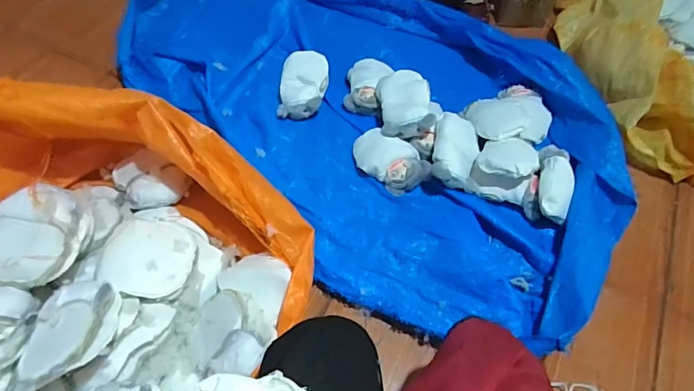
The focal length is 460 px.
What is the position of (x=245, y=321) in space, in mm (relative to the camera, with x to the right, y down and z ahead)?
(-164, 204, 739)

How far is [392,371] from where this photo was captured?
0.829m

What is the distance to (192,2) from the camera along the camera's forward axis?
1.287 meters

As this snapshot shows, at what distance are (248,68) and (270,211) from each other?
0.523 meters

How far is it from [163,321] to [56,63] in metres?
0.834

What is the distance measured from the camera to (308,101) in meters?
1.093

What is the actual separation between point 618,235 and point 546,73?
1.364ft

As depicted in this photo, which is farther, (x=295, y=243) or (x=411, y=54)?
(x=411, y=54)

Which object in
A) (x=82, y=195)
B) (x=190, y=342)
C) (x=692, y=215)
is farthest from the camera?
(x=692, y=215)

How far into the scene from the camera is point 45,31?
4.067ft

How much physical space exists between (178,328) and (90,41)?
2.888 feet

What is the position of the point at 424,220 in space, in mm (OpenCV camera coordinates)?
(165, 52, 961)

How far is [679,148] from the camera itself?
1.026 metres

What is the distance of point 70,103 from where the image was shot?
80.2 cm

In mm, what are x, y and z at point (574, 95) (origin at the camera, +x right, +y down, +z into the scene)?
(518, -227, 1034)

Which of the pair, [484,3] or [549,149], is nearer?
[549,149]

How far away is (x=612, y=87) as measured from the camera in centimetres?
107.8

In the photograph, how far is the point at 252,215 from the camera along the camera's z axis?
808mm

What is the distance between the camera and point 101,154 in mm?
1015

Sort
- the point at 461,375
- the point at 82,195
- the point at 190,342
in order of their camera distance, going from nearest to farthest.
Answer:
1. the point at 461,375
2. the point at 190,342
3. the point at 82,195

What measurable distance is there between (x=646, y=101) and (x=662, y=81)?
0.074m

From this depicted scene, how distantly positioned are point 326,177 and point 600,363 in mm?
656
